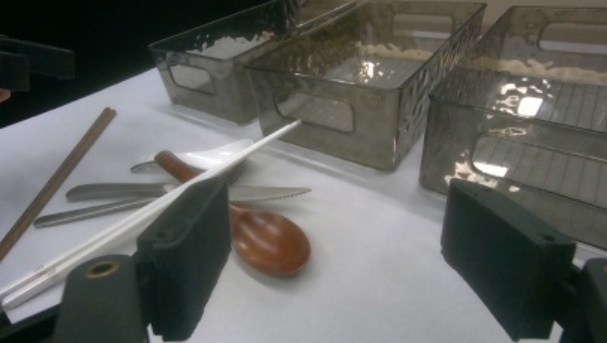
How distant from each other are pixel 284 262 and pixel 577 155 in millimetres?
173

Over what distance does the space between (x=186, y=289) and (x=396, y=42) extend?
47.6cm

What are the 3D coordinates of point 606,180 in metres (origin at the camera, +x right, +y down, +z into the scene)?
(0.225, 0.007, 0.238)

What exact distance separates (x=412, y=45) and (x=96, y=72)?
22.09 inches

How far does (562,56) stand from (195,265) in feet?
1.491

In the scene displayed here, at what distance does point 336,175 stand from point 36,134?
394 millimetres

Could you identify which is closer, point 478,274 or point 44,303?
point 478,274

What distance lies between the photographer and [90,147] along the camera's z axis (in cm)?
37.5

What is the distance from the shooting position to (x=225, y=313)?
193mm

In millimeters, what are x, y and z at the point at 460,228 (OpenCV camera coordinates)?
(37, 13, 76)

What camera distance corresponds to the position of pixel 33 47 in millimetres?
280

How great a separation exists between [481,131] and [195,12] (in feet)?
2.243

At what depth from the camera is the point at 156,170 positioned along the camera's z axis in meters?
0.323

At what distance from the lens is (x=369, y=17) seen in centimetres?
46.0

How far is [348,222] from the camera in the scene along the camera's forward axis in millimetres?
239

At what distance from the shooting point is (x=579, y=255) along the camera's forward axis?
0.195 meters

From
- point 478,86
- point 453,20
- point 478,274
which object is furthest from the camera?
point 453,20

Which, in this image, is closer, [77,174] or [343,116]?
[343,116]

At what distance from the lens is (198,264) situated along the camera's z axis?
0.249ft

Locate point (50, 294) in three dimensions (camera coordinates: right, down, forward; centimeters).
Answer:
(-17.1, 8.3, 21.9)

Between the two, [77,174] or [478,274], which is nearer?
[478,274]

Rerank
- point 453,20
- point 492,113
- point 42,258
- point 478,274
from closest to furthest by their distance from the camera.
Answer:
point 478,274 → point 492,113 → point 42,258 → point 453,20

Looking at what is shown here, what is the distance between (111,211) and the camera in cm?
27.9
